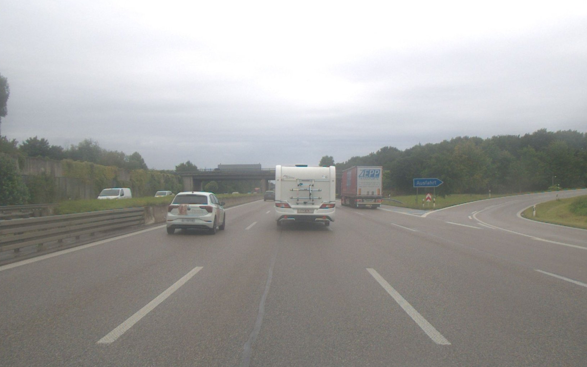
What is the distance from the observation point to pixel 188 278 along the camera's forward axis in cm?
1031

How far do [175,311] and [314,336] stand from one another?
216 cm

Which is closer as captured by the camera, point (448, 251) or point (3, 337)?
point (3, 337)

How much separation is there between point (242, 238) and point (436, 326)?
13.0 meters

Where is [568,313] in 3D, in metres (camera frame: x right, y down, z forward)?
(3.56, 1.61, 7.43)

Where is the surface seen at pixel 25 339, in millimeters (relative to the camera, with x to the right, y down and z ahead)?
(-2757, 1527, 5999)

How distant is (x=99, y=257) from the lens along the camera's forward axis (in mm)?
13472

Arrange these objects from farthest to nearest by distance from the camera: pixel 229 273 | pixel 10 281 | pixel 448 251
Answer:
pixel 448 251
pixel 229 273
pixel 10 281

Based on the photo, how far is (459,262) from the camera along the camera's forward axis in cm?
1287

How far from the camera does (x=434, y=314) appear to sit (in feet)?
24.2

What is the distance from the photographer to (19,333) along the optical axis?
248 inches

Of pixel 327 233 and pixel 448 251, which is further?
pixel 327 233

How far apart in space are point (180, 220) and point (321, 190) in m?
5.84

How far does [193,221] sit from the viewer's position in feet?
60.7

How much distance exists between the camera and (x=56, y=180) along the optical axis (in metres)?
79.5

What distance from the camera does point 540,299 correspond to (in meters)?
8.50

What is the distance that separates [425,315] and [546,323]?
4.68 feet

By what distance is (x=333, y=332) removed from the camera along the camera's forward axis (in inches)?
253

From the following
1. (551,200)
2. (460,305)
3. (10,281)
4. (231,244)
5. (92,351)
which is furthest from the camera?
(551,200)

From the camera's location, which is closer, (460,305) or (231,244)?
(460,305)

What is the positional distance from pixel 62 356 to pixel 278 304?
3.29 m

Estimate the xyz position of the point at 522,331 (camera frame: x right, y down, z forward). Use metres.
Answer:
(2.58, 1.59, 6.46)

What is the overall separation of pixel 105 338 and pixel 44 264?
6623mm
